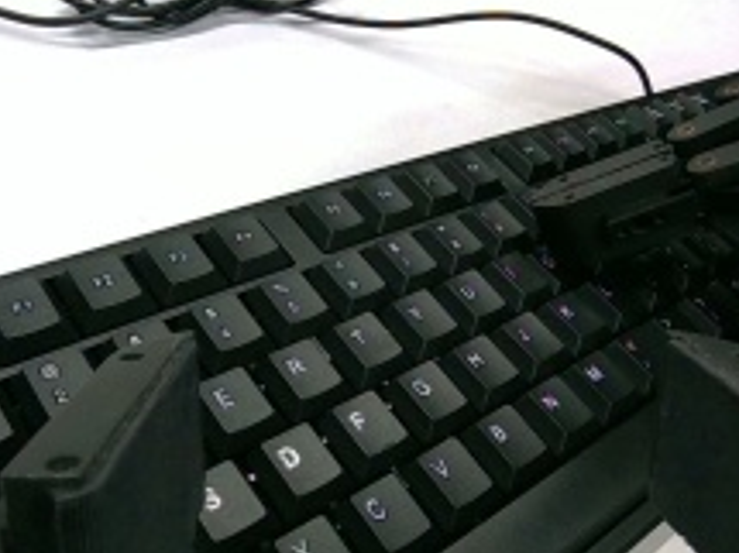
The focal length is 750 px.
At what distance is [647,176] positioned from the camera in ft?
0.677

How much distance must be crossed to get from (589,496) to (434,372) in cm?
4.6

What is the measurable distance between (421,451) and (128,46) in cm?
19.7

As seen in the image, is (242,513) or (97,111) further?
(97,111)

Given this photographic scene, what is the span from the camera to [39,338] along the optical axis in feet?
0.518

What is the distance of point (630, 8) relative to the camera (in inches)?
17.50

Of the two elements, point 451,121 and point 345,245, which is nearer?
point 345,245

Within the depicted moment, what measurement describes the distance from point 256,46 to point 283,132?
0.056 metres

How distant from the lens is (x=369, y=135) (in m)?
0.282

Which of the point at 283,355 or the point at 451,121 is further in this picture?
the point at 451,121

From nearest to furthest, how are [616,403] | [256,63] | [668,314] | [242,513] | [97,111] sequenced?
[242,513] < [616,403] < [668,314] < [97,111] < [256,63]

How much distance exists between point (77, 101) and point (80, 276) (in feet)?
0.348

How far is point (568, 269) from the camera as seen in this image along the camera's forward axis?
0.222 m

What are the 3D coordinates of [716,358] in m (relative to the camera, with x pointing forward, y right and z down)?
(0.091, 0.043, 0.010)

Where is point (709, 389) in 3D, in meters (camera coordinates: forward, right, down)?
(0.088, 0.041, 0.014)

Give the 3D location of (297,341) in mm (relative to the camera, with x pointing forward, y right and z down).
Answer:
(179, -17, 16)

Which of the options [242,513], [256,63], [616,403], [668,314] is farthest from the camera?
[256,63]

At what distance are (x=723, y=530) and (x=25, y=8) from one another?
0.290 m

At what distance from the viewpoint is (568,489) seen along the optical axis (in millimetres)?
168

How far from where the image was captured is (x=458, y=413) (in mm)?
174

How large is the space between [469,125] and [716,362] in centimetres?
22.9

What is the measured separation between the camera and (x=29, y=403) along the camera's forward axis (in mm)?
148

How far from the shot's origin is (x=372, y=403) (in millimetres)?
168
